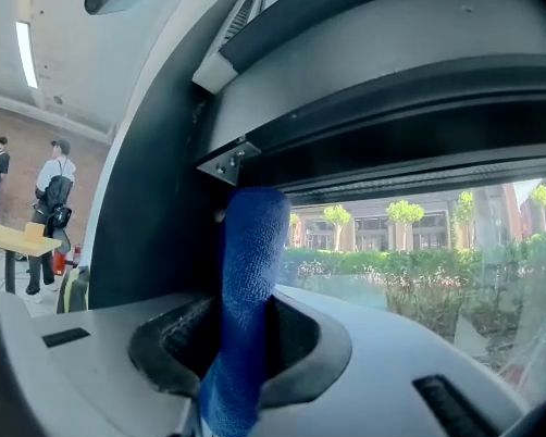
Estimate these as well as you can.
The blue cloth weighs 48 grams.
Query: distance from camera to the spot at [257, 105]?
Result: 72 mm.
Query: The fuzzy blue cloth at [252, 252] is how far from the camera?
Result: 89 mm.
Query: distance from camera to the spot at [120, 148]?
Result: 71 mm.
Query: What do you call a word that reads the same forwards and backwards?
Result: A palindrome
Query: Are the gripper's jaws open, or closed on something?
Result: Closed on a cloth
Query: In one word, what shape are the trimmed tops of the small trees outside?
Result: Round
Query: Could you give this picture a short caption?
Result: Gripper holding a blue cloth by a window
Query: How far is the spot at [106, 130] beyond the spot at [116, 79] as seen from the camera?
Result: 744 mm.
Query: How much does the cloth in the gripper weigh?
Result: The cloth weighs 48 grams.
